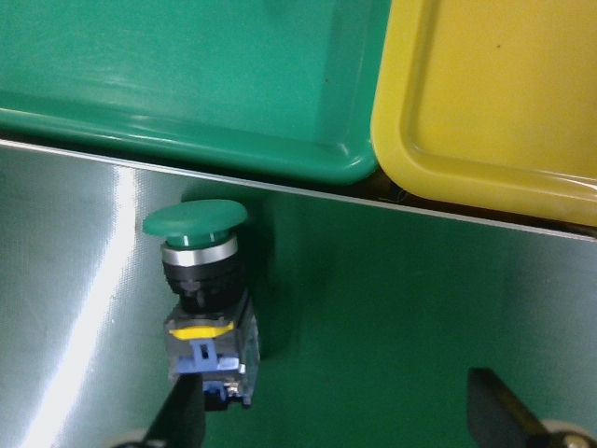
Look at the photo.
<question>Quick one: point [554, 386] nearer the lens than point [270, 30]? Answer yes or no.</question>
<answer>Yes</answer>
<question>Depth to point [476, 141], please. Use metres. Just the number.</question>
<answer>0.243</answer>
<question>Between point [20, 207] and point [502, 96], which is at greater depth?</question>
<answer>point [502, 96]</answer>
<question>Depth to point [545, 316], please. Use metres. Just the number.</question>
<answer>0.188</answer>
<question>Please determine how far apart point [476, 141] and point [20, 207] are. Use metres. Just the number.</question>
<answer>0.230</answer>
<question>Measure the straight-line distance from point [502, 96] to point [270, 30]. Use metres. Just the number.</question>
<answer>0.133</answer>
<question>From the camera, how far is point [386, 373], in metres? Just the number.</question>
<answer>0.193</answer>
